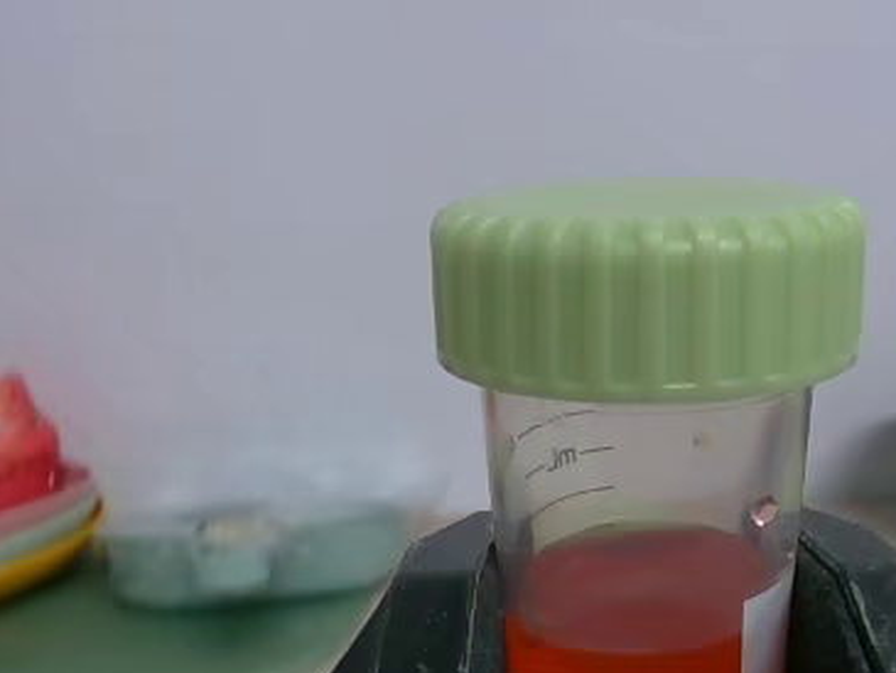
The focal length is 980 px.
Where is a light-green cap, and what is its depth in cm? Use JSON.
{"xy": [678, 291], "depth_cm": 6.6}
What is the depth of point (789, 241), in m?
0.07
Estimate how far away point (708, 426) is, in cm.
7.1
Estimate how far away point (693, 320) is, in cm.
6.6
